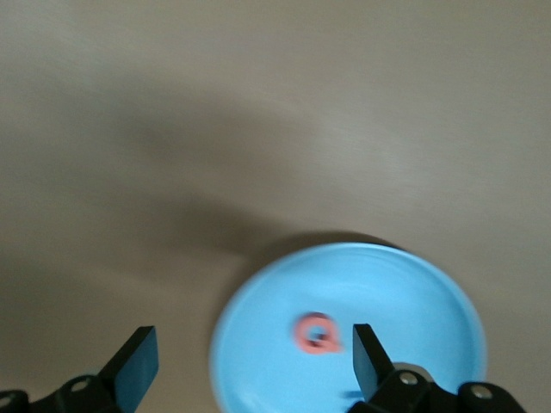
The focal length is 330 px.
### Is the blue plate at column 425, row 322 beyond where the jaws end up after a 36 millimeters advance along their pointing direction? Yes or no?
Yes

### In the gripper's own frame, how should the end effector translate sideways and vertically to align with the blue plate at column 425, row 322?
126 millimeters to the right / 39 millimeters down

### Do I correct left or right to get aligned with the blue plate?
Right

